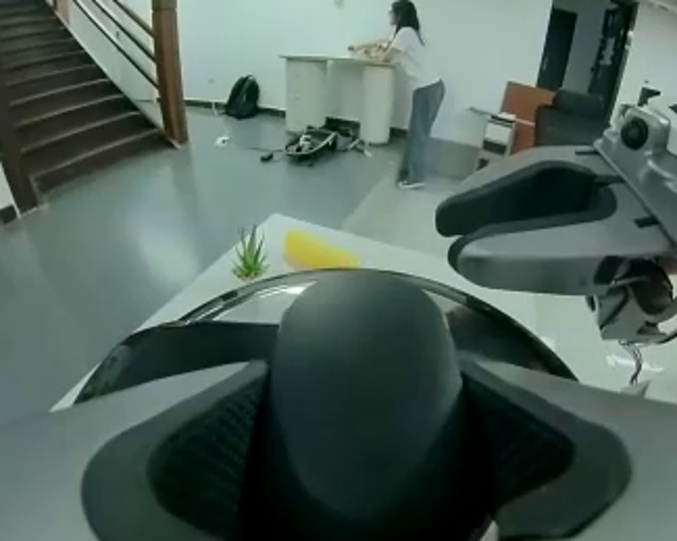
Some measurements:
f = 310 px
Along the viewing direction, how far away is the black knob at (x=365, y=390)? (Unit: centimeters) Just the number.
9.7
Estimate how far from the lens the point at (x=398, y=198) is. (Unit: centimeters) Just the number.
242.3
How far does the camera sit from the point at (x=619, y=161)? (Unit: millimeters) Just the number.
131
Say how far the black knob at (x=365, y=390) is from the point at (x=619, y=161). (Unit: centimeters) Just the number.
17.9
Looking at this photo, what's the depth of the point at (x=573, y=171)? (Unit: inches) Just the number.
5.6
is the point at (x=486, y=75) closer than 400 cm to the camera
yes
